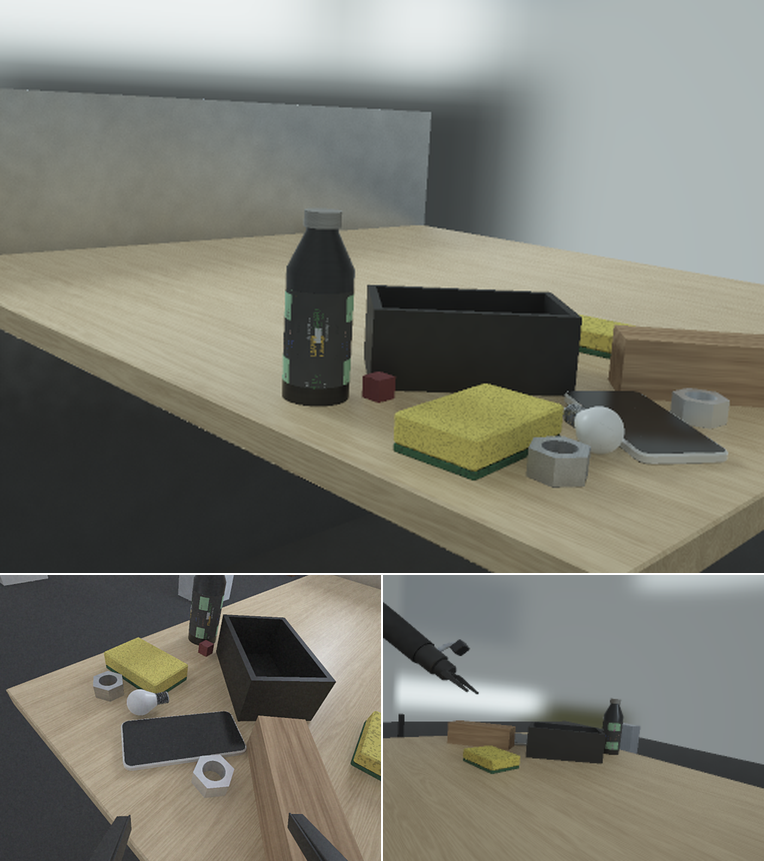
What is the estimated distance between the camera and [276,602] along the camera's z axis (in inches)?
26.22

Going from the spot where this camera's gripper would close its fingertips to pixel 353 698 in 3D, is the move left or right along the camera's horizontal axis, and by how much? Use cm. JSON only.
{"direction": "right", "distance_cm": 25.4}

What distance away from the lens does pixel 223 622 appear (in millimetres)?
410

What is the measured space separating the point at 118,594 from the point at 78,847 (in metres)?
2.032

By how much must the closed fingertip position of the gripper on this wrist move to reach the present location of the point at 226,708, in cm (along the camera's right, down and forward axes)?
(4.4, -6.1, 24.2)

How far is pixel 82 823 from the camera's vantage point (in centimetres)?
82.1

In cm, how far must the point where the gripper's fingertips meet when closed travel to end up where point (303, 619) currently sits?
62.8

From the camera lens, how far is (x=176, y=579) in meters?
2.571

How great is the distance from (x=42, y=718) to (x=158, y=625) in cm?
167.0

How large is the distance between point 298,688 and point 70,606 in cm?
209.2

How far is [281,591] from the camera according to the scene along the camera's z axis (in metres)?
0.734

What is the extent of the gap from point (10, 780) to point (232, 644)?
0.953 metres

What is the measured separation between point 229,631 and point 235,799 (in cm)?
24.7

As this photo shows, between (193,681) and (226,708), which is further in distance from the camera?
(193,681)

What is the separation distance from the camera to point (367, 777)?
0.297 m

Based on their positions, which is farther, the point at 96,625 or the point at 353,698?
the point at 96,625

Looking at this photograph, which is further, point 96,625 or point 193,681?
point 96,625

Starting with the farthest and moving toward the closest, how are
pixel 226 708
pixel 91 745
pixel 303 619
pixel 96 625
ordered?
1. pixel 96 625
2. pixel 303 619
3. pixel 226 708
4. pixel 91 745

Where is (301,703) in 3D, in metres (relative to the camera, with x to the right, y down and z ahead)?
(0.146, -0.020, 0.327)

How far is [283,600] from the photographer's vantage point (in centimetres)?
68.4

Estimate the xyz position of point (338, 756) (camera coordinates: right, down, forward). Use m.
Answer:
(0.187, 0.049, 0.314)

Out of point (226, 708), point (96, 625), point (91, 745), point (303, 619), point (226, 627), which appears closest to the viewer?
point (91, 745)

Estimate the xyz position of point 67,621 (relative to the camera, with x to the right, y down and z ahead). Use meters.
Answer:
(-0.869, -0.680, 1.748)

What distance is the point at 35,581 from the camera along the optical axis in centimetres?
218.8

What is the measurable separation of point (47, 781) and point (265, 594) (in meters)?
0.962

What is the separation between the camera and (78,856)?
2.476 feet
